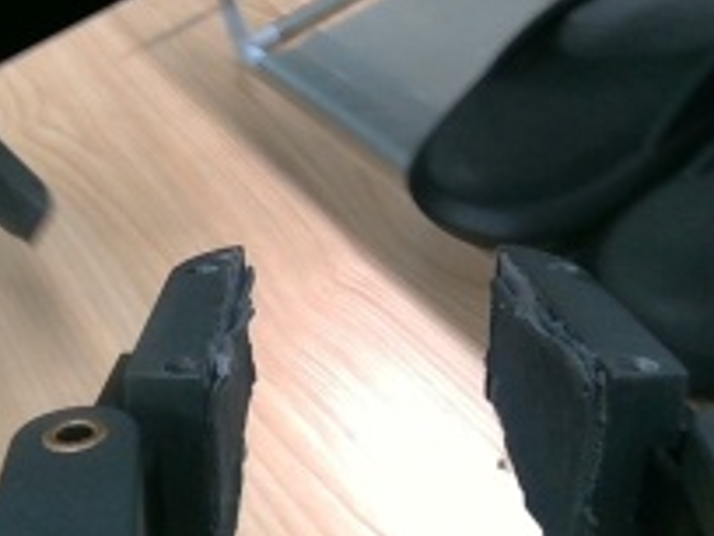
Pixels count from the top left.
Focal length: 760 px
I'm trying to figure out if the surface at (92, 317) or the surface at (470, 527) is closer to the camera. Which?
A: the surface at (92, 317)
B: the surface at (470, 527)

B

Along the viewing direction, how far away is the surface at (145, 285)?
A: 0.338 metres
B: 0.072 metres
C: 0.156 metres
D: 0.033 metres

A

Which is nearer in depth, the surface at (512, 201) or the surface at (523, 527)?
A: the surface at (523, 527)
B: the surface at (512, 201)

A

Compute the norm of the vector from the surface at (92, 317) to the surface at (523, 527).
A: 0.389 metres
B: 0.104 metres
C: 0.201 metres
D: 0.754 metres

C

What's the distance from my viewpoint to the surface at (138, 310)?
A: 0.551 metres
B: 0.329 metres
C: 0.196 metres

B

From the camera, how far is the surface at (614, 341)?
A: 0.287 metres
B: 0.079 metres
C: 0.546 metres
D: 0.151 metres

B

